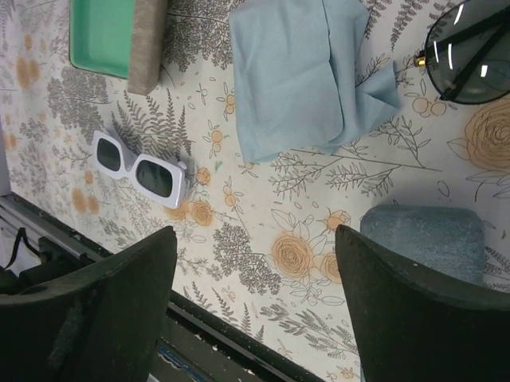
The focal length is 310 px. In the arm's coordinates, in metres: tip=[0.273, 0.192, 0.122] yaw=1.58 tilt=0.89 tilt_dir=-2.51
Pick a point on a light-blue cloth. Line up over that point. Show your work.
Light-blue cloth: pixel (295, 47)
Spot straight below the gripper: (339, 197)
Gap right in the picture ~ -0.034 m
Gap up in the picture ~ 0.110 m
Picture right, in the arm's axes = (cos(yaw), sin(yaw)) = (cos(1.58), sin(1.58)) = (-0.009, 1.000)
Picture up, in the arm's axes = (-sin(yaw), cos(yaw)) = (-1.000, -0.009)
Move = gap right * picture right + gap up * picture up = -0.034 * (-0.009, 1.000) + 0.110 * (-1.000, -0.009) = (-0.110, -0.035) m
Target = tip + move = (0.273, 0.192) + (-0.110, -0.035) = (0.163, 0.157) m
Distance to move = sqrt((-0.110)**2 + (-0.035)**2) = 0.115 m
Lined up already (within 0.02 m)? 0.115 >= 0.02, so no
